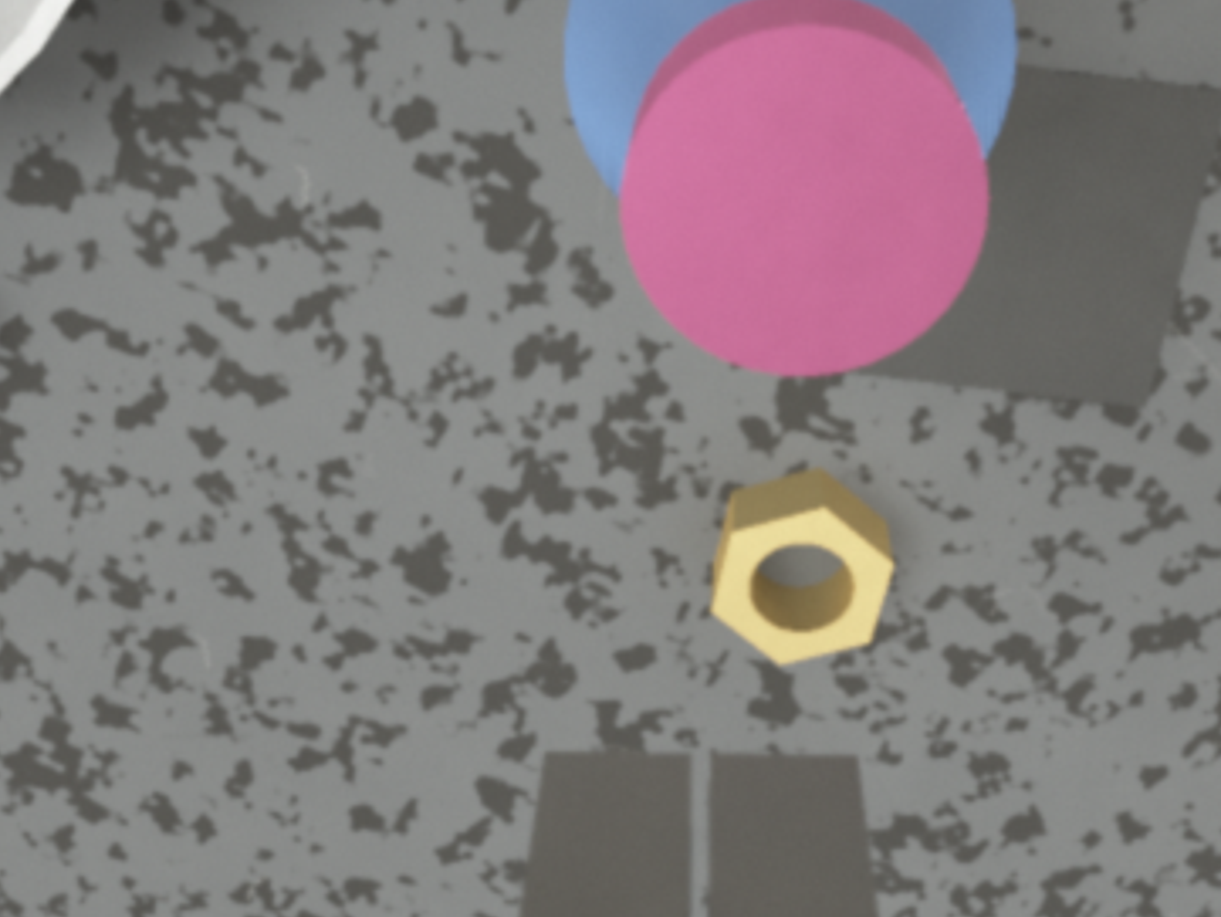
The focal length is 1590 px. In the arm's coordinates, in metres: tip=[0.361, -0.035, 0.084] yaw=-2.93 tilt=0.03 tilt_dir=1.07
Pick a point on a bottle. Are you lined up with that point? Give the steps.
Bottle: pixel (796, 99)
Going straight down, the gripper lands at: (720, 264)
Offset right in the image ≈ 0.006 m
Offset up in the image ≈ 0.029 m
Image right, in the arm's axes = (cos(yaw), sin(yaw)) = (cos(-2.93), sin(-2.93)) = (-0.978, -0.210)
Image up, in the arm's axes = (-sin(yaw), cos(yaw)) = (0.210, -0.978)
Move = offset right × image right + offset up × image up = 0.006 × (-0.978, -0.210) + 0.029 × (0.210, -0.978) = (0.000, -0.030) m
Target = tip + move = (0.361, -0.035) + (0.000, -0.030) = (0.361, -0.065) m
Distance to move = √(0.000² + (-0.030)²) = 0.030 m
Lined up (within 0.02 m)? 0.030 ≥ 0.02, so no
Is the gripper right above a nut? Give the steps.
Nut: pixel (799, 607)
Going straight down, the gripper lands at: (720, 264)
Offset right in the image ≈ 0.016 m
Offset up in the image ≈ -0.117 m
Image right, in the arm's axes = (cos(yaw), sin(yaw)) = (cos(-2.93), sin(-2.93)) = (-0.978, -0.210)
Image up, in the arm's axes = (-sin(yaw), cos(yaw)) = (0.210, -0.978)
Move = offset right × image right + offset up × image up = 0.016 × (-0.978, -0.210) + (-0.117) × (0.210, -0.978) = (-0.040, 0.111) m
Target = tip + move = (0.361, -0.035) + (-0.040, 0.111) = (0.321, 0.076) m
Distance to move = √((-0.040)² + 0.111²) = 0.118 m
Lined up (within 0.02 m)? 0.118 ≥ 0.02, so no
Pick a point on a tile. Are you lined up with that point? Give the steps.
Tile: pixel (1077, 241)
Going straight down, the gripper lands at: (720, 264)
Offset right in the image ≈ 0.065 m
Offset up in the image ≈ -0.040 m
Image right, in the arm's axes = (cos(yaw), sin(yaw)) = (cos(-2.93), sin(-2.93)) = (-0.978, -0.210)
Image up, in the arm's axes = (-sin(yaw), cos(yaw)) = (0.210, -0.978)
Move = offset right × image right + offset up × image up = 0.065 × (-0.978, -0.210) + (-0.040) × (0.210, -0.978) = (-0.072, 0.025) m
Target = tip + move = (0.361, -0.035) + (-0.072, 0.025) = (0.289, -0.010) m
Distance to move = √((-0.072)² + 0.025²) = 0.076 m
Lined up (within 0.02 m)? 0.076 ≥ 0.02, so no
